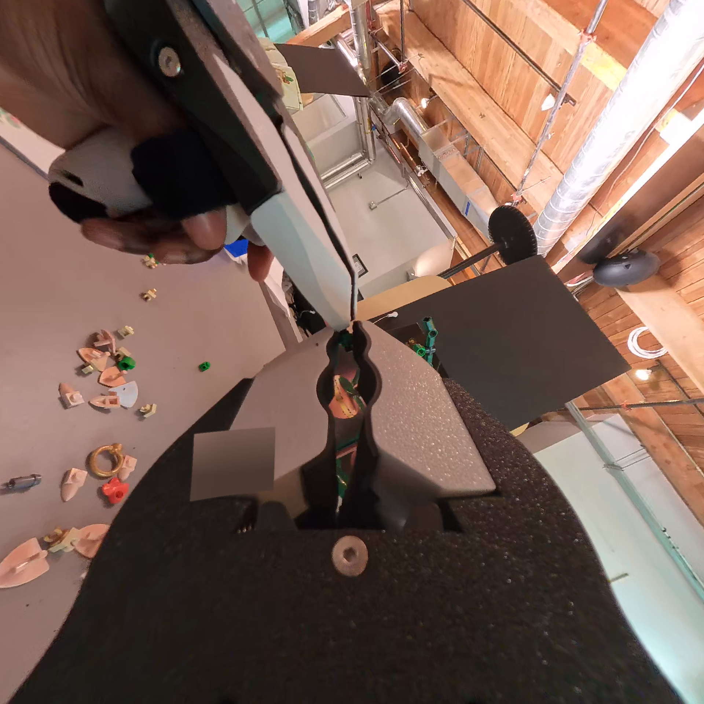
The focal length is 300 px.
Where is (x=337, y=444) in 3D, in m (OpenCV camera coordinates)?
(-0.018, 0.114, 0.365)

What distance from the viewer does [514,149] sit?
10.493 feet

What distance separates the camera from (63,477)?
15.6cm

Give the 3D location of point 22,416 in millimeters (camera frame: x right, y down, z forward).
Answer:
(-169, 33, 151)

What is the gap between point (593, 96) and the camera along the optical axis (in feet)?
7.928

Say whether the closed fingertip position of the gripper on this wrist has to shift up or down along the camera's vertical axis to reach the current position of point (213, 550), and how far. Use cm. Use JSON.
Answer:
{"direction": "down", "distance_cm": 4.4}

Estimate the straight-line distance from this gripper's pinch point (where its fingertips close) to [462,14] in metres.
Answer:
4.928

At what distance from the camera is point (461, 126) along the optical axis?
12.767 feet

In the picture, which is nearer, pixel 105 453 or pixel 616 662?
pixel 616 662

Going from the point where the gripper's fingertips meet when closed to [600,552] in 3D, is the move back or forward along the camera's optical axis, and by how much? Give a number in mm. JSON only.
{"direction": "forward", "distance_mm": 3581}

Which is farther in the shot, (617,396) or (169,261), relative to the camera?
(617,396)

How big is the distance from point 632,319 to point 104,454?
431.0 centimetres

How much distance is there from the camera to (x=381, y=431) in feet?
0.250

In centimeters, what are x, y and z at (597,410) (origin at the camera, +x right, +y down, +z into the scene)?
(340.8, 81.2, 410.1)

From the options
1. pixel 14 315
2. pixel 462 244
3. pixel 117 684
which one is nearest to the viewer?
pixel 117 684

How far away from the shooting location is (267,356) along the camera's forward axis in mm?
525

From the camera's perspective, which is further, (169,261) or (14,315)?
(14,315)

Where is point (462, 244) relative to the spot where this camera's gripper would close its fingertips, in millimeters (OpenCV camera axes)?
(1856, -1795, 4811)

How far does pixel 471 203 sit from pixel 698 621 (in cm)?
546.8

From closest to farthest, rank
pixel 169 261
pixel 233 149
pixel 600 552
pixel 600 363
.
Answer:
1. pixel 233 149
2. pixel 169 261
3. pixel 600 363
4. pixel 600 552

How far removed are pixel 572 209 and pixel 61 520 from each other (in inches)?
117.29

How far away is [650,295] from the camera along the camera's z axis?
8.550 feet

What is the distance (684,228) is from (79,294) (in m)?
3.566

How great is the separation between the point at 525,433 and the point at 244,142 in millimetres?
5647

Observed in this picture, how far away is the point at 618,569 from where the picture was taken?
365.1cm

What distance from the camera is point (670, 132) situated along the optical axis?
5.659 ft

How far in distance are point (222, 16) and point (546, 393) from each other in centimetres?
58.7
